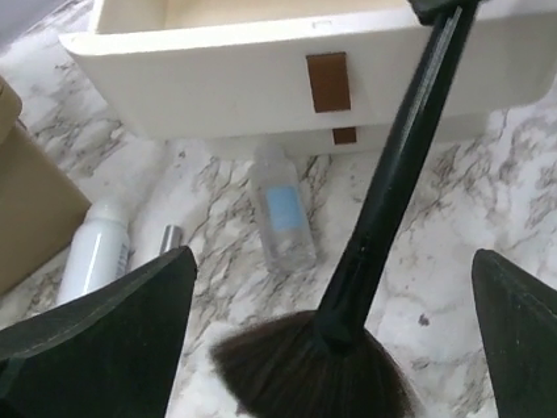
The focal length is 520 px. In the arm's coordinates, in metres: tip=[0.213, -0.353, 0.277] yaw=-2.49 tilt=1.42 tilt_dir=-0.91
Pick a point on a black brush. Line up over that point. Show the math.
Black brush: pixel (309, 373)
Spot straight below the gripper: (339, 286)
Gap right in the image ≈ -0.012 m
Gap up in the image ≈ -0.024 m
Image right, in the arm's axes = (cos(yaw), sin(yaw)) = (cos(-2.49), sin(-2.49)) = (-0.795, -0.606)
Image up, in the arm's axes = (-sin(yaw), cos(yaw)) = (0.606, -0.795)
Move = gap right × image right + gap up × image up = -0.012 × (-0.795, -0.606) + (-0.024) × (0.606, -0.795) = (-0.005, 0.026) m
New position = tip + move = (0.213, -0.353) + (-0.005, 0.026) = (0.208, -0.327) m
Length of the move = √((-0.005)² + 0.026²) = 0.026 m
Lined up before the move (within 0.02 m)? 0.026 ≥ 0.02, so no
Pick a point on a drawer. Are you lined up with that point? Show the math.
Drawer: pixel (234, 57)
Spot straight below the gripper: (339, 286)
Gap right in the image ≈ -0.056 m
Gap up in the image ≈ 0.131 m
Image right, in the arm's axes = (cos(yaw), sin(yaw)) = (cos(-2.49), sin(-2.49)) = (-0.795, -0.606)
Image up, in the arm's axes = (-sin(yaw), cos(yaw)) = (0.606, -0.795)
Move = gap right × image right + gap up × image up = -0.056 × (-0.795, -0.606) + 0.131 × (0.606, -0.795) = (0.124, -0.070) m
New position = tip + move = (0.213, -0.353) + (0.124, -0.070) = (0.337, -0.423) m
Length of the move = √(0.124² + (-0.070)²) = 0.142 m
Lined up (within 0.02 m)? 0.142 ≥ 0.02, so no
